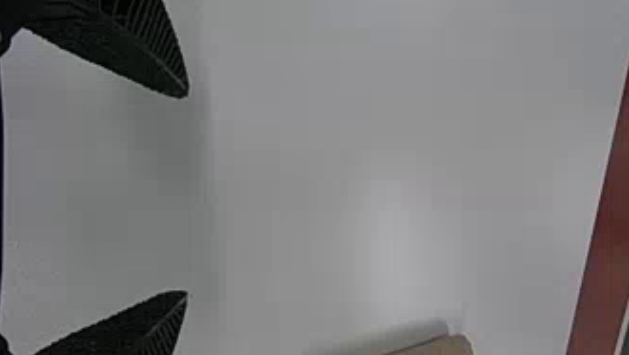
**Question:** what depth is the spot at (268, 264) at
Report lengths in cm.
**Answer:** about 26.2 centimetres

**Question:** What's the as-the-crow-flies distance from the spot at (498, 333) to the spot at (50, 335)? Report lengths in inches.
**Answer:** about 15.4 inches

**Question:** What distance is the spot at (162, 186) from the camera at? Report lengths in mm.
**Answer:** about 220 millimetres

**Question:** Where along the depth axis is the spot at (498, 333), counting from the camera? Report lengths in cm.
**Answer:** about 41.0 centimetres

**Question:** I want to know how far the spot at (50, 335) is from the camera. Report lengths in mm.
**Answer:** about 214 millimetres

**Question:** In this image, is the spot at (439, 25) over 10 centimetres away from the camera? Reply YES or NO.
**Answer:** YES

